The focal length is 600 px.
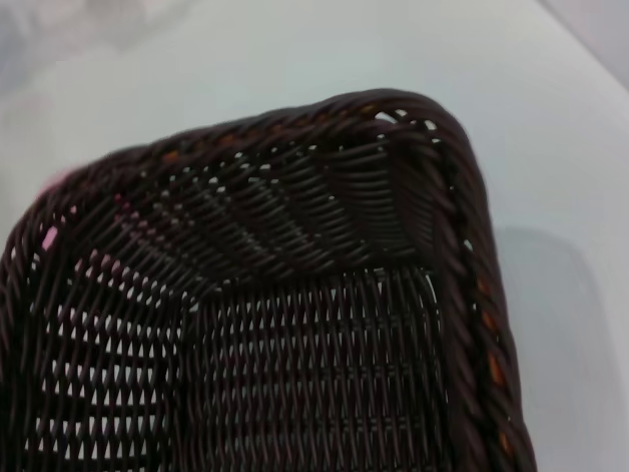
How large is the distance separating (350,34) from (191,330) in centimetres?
23.0

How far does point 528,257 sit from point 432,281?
55 millimetres

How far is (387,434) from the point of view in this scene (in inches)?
12.24

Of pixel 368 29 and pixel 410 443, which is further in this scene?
pixel 368 29

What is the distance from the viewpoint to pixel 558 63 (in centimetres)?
38.8

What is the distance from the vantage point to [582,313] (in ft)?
1.06

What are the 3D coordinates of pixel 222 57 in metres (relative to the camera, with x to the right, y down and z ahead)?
(-0.068, -0.133, 0.454)

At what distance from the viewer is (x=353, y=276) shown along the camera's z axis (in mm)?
352

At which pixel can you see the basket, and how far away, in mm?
[291,298], 358 mm

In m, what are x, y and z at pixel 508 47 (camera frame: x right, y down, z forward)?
(0.126, -0.123, 0.399)

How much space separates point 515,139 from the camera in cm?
37.4

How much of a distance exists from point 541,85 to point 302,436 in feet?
0.84

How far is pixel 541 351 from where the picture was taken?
0.32 m

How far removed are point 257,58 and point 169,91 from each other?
0.07 metres

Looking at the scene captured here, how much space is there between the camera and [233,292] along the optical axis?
1.224 feet

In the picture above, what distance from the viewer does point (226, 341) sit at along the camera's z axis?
1.182ft
